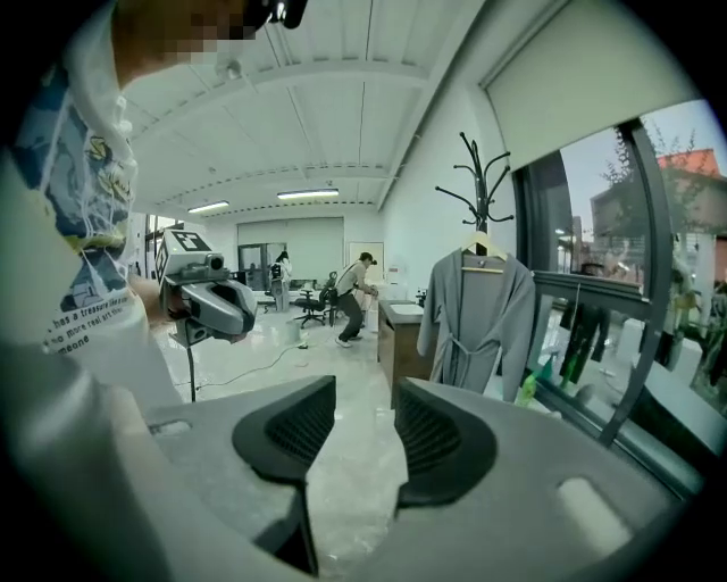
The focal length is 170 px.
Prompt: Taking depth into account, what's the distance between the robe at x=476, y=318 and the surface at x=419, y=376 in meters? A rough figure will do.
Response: Around 0.8 metres.

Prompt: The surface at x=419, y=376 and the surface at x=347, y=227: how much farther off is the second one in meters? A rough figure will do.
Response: I'd say 3.0 metres.

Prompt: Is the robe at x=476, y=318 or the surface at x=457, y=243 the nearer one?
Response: It's the robe at x=476, y=318.

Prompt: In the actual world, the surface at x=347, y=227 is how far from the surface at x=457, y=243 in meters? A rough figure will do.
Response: Roughly 3.4 metres in a straight line.

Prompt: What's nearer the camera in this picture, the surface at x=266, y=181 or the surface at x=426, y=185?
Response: The surface at x=426, y=185, by the look of it.

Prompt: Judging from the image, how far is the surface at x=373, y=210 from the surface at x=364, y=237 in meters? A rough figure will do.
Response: The distance is about 0.7 metres.

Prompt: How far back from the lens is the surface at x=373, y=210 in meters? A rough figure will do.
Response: About 4.2 metres.

